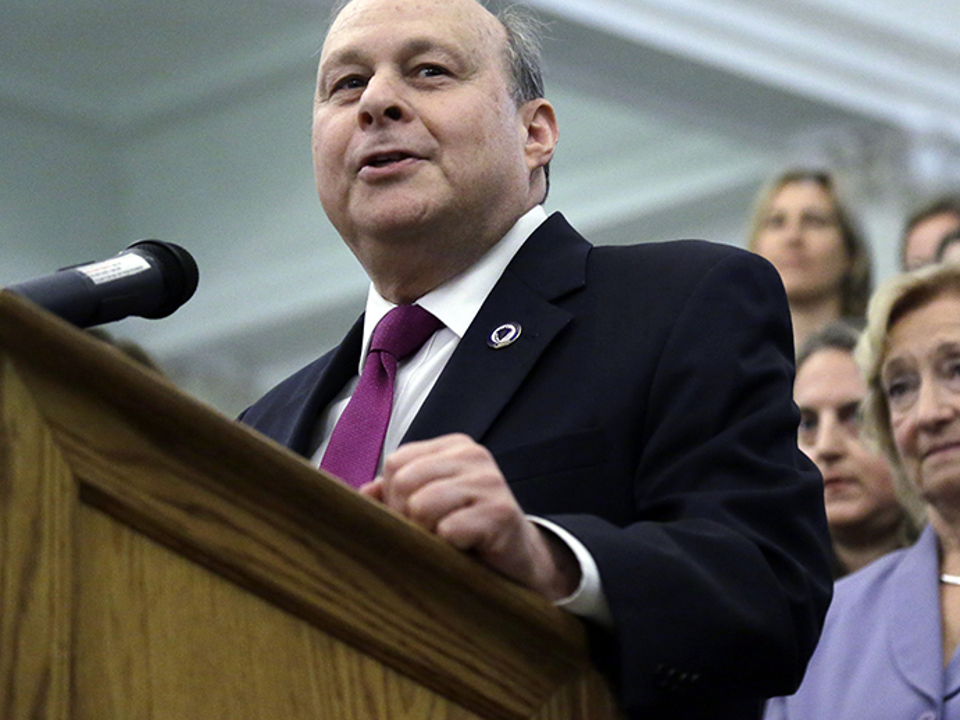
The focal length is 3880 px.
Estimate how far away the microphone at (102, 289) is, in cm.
344.1
